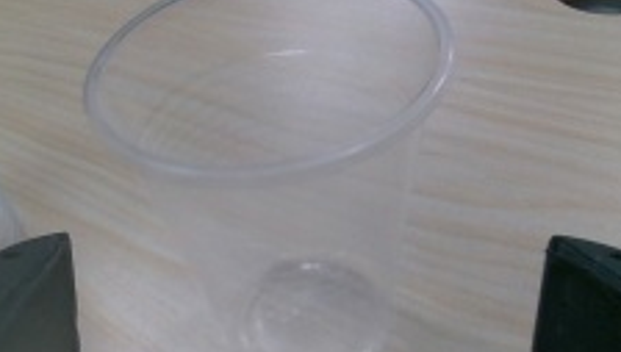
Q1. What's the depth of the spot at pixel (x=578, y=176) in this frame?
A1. About 215 millimetres

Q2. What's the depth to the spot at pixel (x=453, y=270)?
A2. About 190 millimetres

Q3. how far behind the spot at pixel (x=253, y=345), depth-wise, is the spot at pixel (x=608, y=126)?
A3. About 60 millimetres

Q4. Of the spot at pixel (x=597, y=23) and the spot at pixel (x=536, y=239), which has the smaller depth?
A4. The spot at pixel (x=536, y=239)

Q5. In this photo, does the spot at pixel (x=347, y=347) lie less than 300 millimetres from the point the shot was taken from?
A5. Yes

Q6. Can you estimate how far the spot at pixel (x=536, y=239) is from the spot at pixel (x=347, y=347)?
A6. About 71 millimetres

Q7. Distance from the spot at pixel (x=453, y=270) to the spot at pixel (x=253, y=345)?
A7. About 66 millimetres

